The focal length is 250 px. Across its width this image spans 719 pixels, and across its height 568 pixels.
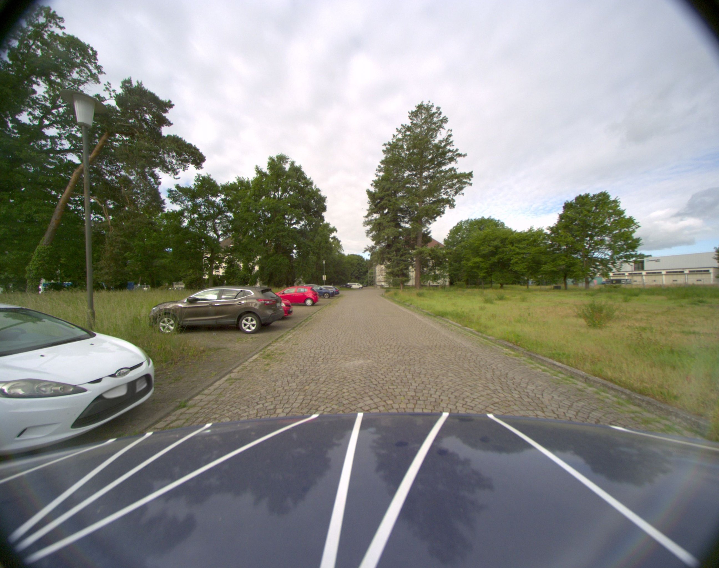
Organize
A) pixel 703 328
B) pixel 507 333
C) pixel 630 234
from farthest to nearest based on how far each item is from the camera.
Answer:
pixel 630 234 > pixel 703 328 > pixel 507 333

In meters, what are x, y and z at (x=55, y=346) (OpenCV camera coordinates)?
(-4.11, 0.80, 3.40)

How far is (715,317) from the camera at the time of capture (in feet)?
34.0

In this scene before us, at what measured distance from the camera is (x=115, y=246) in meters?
21.8

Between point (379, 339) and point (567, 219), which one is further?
point (567, 219)

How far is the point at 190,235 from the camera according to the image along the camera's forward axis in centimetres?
3090

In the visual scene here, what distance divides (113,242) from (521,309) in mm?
32050

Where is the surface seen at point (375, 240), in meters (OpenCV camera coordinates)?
(2.43, -7.77, 41.99)

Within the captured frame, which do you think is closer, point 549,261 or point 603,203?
point 603,203

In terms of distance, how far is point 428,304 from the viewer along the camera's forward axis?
18011 millimetres

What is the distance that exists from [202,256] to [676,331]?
47.1 m

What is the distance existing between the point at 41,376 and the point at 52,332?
1.32 meters

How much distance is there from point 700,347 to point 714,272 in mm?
122242

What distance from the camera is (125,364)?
3.25 metres

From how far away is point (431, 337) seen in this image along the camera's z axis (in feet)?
25.8

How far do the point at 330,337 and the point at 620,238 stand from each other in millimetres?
32650

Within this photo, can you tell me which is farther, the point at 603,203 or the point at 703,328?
the point at 603,203

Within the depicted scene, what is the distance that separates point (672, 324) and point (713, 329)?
137 centimetres

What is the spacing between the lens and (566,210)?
3007 cm

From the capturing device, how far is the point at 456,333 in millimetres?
8754

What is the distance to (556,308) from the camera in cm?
1450

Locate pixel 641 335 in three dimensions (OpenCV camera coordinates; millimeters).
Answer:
(8100, 1391, 7291)

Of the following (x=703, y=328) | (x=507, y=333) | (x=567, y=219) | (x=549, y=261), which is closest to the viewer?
(x=507, y=333)
